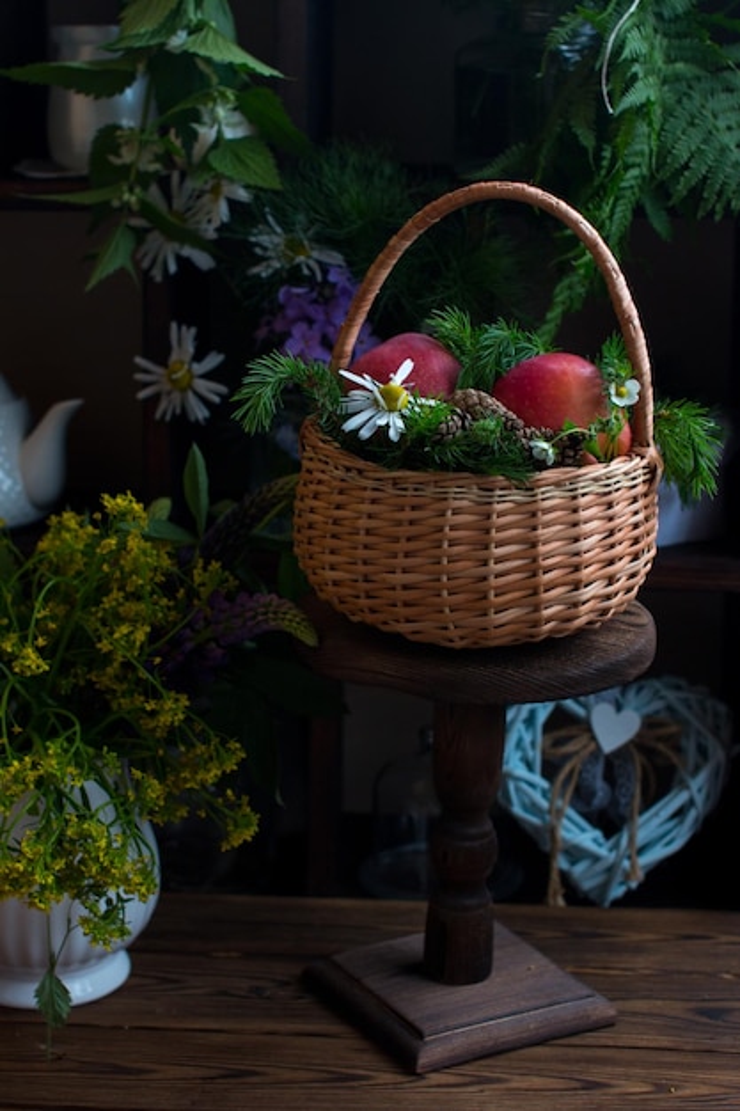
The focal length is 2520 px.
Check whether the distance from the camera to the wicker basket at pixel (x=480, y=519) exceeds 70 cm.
Yes.
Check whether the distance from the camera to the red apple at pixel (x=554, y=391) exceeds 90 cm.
Yes.
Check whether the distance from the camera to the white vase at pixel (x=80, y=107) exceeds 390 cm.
No.
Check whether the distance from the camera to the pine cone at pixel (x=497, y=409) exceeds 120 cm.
Yes.
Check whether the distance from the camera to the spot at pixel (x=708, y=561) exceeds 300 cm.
No.
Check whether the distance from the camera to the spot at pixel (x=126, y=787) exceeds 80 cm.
Yes.
